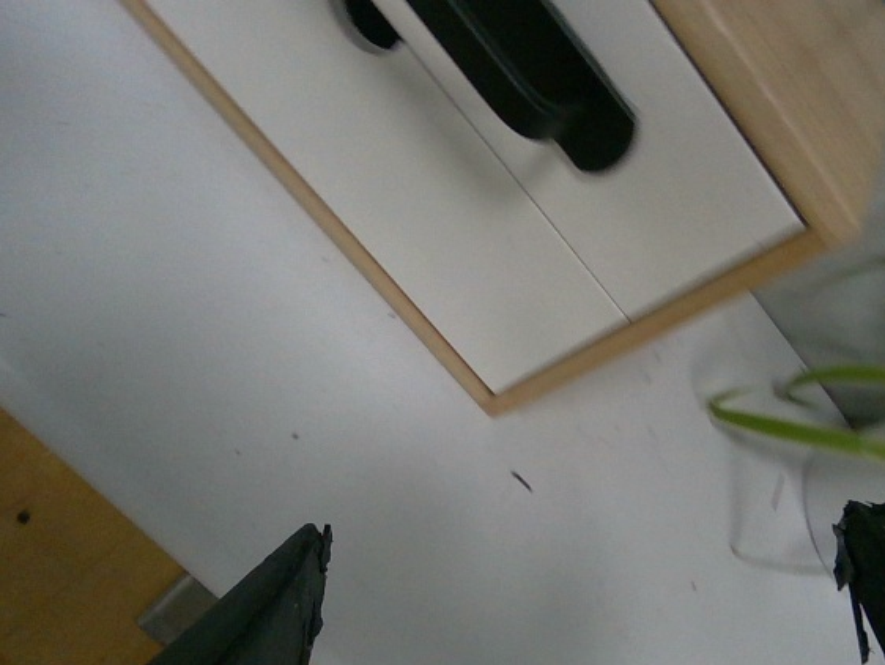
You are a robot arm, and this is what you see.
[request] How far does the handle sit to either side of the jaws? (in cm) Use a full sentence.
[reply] To line the gripper up with the handle, it needs to move 0.5 cm to the left.
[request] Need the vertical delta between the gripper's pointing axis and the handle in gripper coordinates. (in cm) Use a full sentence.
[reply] For the arm to point straight at the handle, its up/down shift in the gripper's own frame is 6.3 cm up.
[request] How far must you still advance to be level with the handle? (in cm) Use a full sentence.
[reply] Moving straight along its axis, the tool tip reaches the level of the handle after 15.1 cm.
